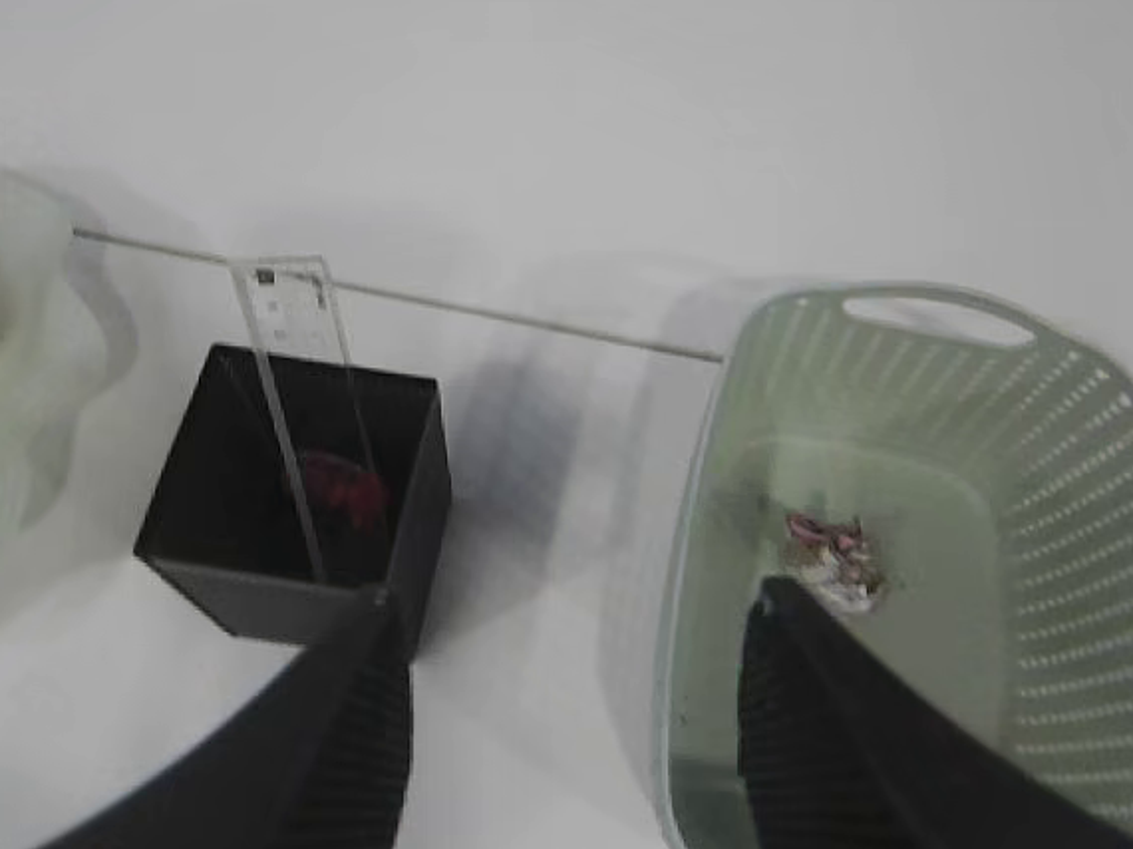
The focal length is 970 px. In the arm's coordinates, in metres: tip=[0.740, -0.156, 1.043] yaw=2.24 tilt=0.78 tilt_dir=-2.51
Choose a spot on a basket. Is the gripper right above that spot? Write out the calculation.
Basket: pixel (998, 466)
Going straight down, the gripper lands at: (525, 714)
Error right in the image: about 0.190 m
Error up in the image: about 0.094 m
Image right, in the arm's axes = (cos(yaw), sin(yaw)) = (cos(2.24), sin(2.24)) = (-0.620, 0.784)
Image up, in the arm's axes = (-sin(yaw), cos(yaw)) = (-0.784, -0.620)
Move = error right * image right + error up * image up = 0.190 * (-0.620, 0.784) + 0.094 * (-0.784, -0.620) = (-0.191, 0.091) m
New position = tip + move = (0.740, -0.156) + (-0.191, 0.091) = (0.549, -0.065) m
Length of the move = sqrt((-0.191)^2 + 0.091^2) = 0.212 m
Lined up (within 0.02 m)? 0.212 >= 0.02, so no
